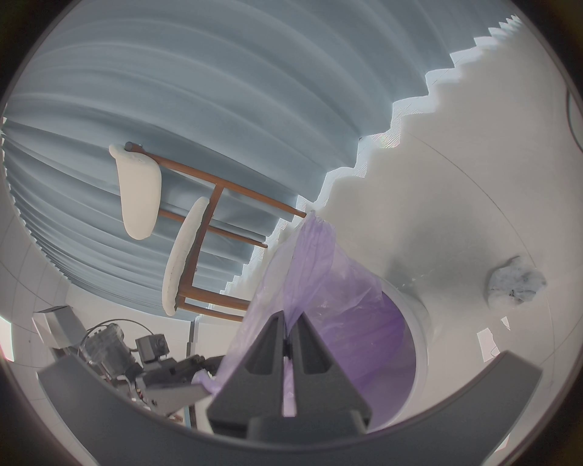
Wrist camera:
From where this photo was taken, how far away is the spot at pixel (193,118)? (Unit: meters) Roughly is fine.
Depth: 0.34 meters.
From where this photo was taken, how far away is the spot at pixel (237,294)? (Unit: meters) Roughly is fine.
Depth: 1.05 meters.
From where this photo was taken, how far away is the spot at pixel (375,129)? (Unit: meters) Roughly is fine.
Depth: 0.43 meters.
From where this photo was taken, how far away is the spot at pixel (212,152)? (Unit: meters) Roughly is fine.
Depth: 0.46 meters.
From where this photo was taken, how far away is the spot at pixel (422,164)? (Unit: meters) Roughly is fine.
Depth: 0.33 meters.
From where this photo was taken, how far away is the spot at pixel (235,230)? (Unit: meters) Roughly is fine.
Depth: 0.79 meters.
